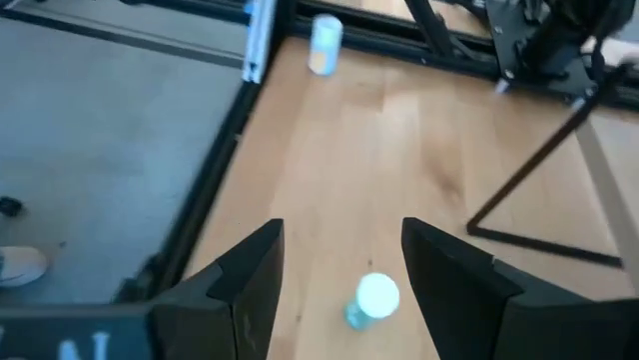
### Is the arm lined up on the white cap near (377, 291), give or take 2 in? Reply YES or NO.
NO.

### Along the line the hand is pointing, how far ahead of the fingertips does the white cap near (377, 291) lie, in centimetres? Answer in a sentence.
The forward distance from the fingertips along the tool axis to the white cap near (377, 291) is 7 cm.

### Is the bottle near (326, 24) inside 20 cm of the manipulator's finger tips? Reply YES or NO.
NO.

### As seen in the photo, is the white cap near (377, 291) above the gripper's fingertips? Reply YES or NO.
NO.

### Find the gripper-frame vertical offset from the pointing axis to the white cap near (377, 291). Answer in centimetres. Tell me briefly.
It's 8 cm down.

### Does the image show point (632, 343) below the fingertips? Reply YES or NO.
YES.

